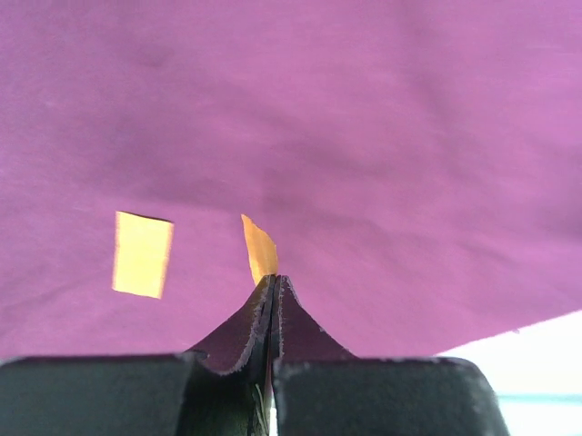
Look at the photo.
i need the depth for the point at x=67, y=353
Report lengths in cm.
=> 23.4 cm
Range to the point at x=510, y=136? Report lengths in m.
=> 0.163 m
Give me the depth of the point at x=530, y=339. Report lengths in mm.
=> 270 mm
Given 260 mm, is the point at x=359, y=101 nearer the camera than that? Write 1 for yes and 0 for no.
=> 1
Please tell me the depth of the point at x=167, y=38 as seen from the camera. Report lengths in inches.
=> 5.1 in
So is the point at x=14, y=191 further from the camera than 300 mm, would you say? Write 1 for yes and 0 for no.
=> 0
